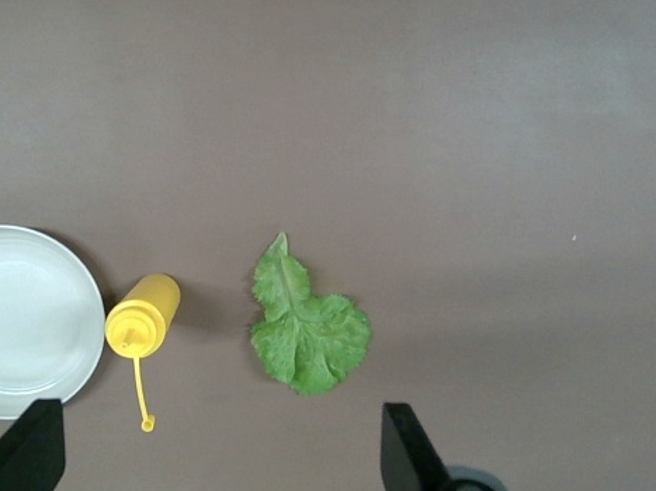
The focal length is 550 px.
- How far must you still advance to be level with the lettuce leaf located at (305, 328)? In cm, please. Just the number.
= 39.1
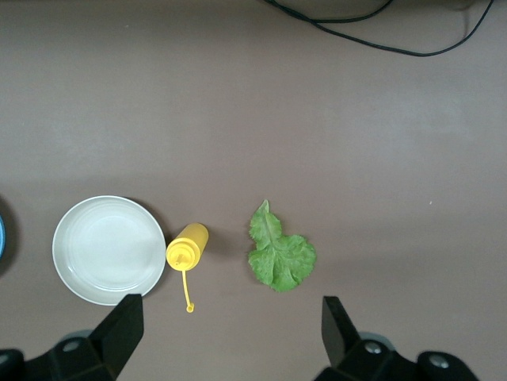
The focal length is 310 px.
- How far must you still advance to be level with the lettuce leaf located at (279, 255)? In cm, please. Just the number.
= 39.1
